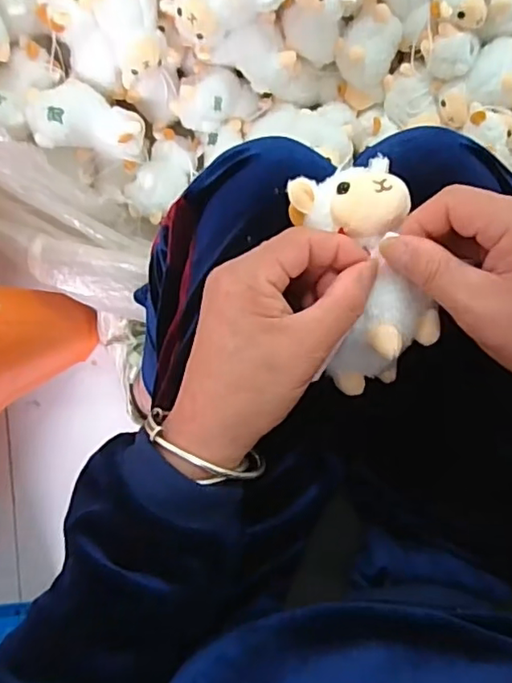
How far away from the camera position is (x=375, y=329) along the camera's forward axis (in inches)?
12.10

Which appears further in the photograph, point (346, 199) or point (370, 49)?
point (370, 49)

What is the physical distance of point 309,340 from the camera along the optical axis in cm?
28.6

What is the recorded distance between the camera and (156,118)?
74.0 cm

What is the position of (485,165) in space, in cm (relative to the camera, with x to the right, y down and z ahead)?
(14.2, -10.9, 34.4)

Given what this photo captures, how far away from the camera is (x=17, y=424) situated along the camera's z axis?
2.623 ft

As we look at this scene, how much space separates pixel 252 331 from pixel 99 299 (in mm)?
413

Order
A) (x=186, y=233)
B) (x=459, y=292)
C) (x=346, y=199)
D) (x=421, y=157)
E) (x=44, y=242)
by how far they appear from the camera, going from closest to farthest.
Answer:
(x=459, y=292), (x=346, y=199), (x=421, y=157), (x=186, y=233), (x=44, y=242)

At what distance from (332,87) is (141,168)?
0.860ft

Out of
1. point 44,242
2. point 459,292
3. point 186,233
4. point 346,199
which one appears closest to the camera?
point 459,292

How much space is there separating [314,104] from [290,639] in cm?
62.7

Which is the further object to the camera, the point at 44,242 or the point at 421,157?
the point at 44,242

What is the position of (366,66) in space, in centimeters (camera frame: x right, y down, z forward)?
(13.1, -32.4, 66.4)

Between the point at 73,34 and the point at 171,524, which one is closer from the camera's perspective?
the point at 171,524

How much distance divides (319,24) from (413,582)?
575 millimetres

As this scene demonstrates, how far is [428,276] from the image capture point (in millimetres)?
282

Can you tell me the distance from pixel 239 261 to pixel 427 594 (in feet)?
0.749

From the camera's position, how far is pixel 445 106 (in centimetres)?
67.0

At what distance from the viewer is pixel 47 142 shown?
0.650m

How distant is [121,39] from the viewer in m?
0.640

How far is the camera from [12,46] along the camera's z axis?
2.114 ft

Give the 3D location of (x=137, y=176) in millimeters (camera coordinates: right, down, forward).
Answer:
(-141, -199, 699)

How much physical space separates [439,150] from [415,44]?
394 millimetres
